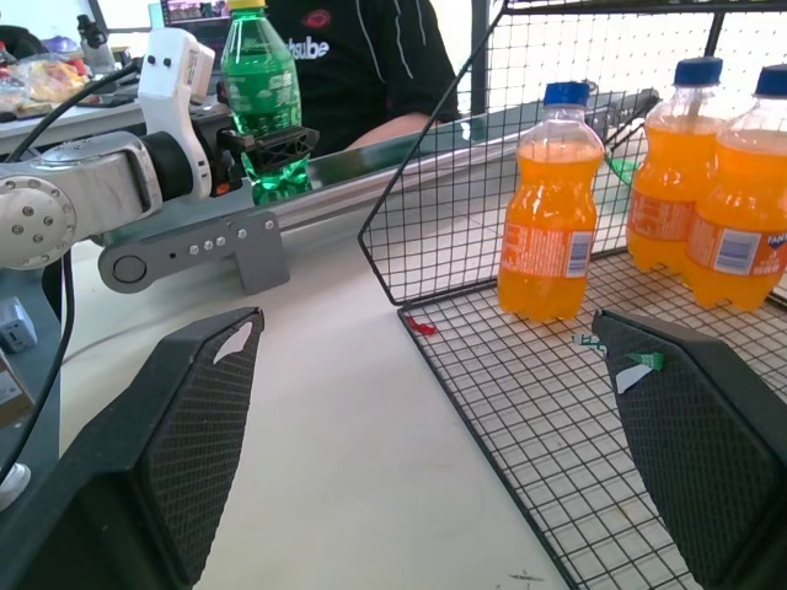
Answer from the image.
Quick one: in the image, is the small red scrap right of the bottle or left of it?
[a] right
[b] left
b
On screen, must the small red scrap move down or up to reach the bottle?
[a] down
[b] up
b
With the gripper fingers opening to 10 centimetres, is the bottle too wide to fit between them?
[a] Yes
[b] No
b
